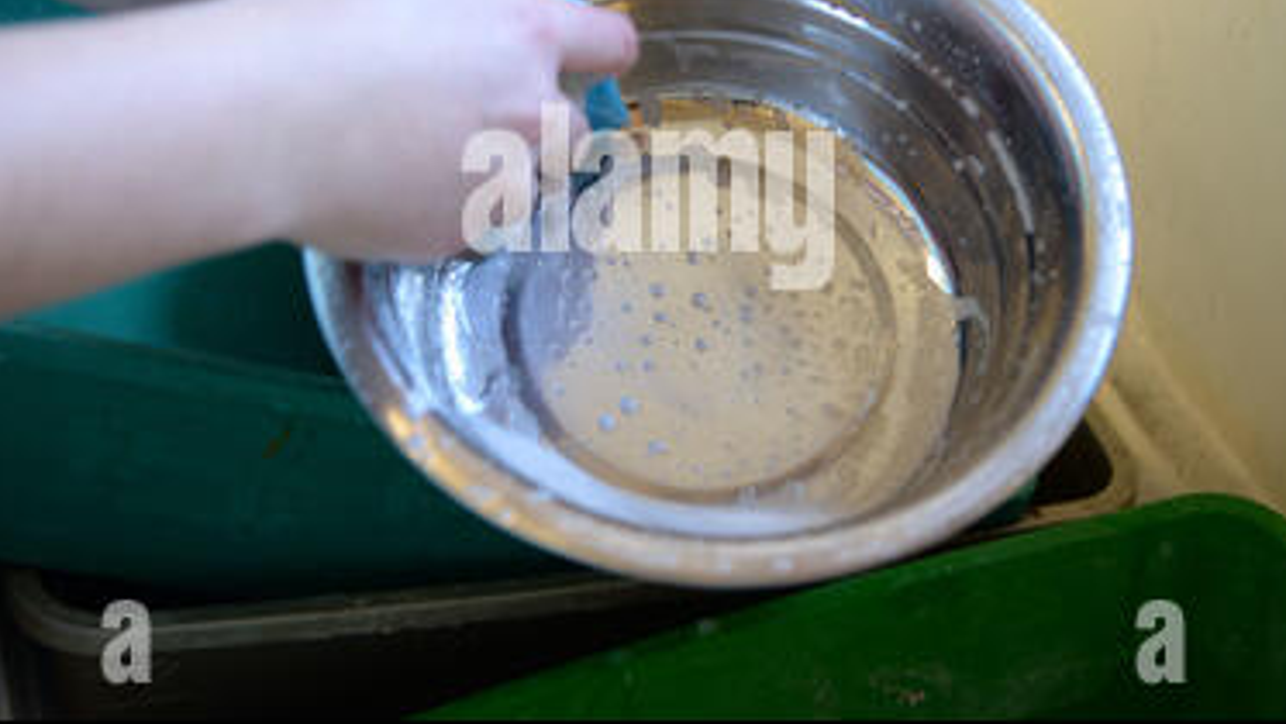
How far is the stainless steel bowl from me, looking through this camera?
80.9 centimeters.
